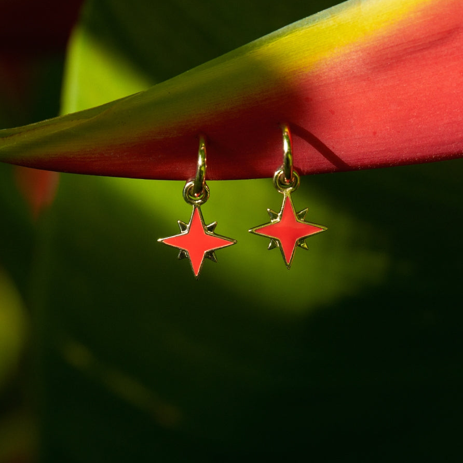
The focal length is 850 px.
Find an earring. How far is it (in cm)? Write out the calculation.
Location: (196, 228)
Edges: (196, 277), (201, 136)
Apparent span = √((201 − 196)² + (277 − 136)²) = 141 px
True span ≈ 2.7 cm
Distance = focal length × true span / apparent span = 850 × 2.7 / 141 = 16.3 cm
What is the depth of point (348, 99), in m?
0.140
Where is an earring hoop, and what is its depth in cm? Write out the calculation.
Location: (199, 183)
Edges: (194, 204), (203, 135)
Apparent span = √((203 − 194)² + (204 − 135)²) = 70 px
True span ≈ 1.3 cm
Distance = focal length × true span / apparent span = 850 × 1.3 / 70 = 15.8 cm
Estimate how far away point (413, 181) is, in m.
0.201
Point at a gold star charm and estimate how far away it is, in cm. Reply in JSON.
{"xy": [288, 229], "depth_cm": 16.0}
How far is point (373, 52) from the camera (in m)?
0.136
